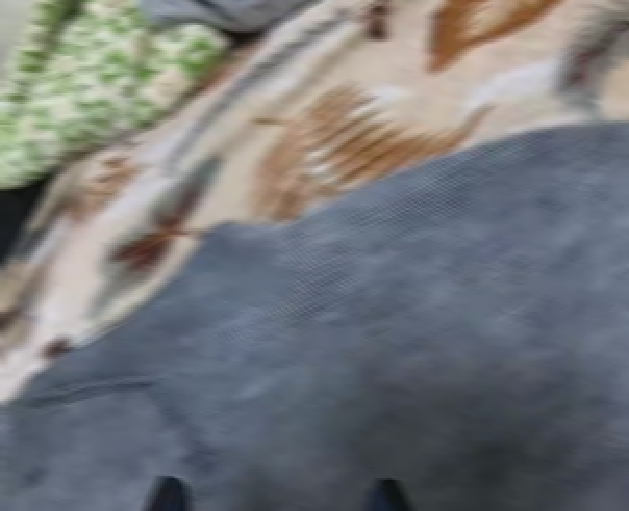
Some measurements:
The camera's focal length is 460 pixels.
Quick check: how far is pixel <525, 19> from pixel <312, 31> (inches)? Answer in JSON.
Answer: {"answer_in": 8.8}
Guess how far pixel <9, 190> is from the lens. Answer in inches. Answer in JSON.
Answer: {"answer_in": 26.0}
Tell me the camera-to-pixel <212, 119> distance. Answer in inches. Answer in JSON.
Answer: {"answer_in": 17.3}
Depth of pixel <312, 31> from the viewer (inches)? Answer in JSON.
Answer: {"answer_in": 16.8}
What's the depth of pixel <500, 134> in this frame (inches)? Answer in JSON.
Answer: {"answer_in": 8.3}
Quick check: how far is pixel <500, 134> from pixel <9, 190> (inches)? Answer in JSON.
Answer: {"answer_in": 29.5}
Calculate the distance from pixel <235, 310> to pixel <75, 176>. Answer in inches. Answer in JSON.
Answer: {"answer_in": 20.9}
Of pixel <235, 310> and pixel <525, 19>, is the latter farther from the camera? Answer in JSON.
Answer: {"answer": true}
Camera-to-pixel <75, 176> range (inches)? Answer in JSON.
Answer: {"answer_in": 24.1}
